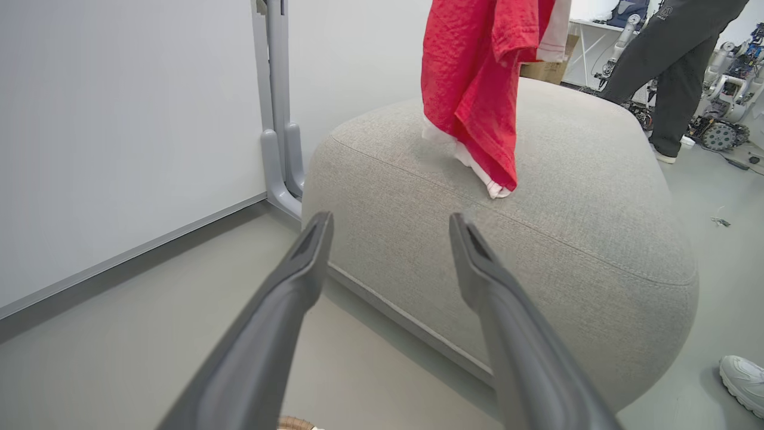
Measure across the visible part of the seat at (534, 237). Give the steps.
True size ≈ 52.2 cm
Edges: (304, 190), (697, 271)
Size in pixels = √((697 − 304)² + (271 − 190)²) = 401 px
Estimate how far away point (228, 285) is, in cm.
57.8
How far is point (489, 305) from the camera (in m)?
0.074
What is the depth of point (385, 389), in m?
0.466
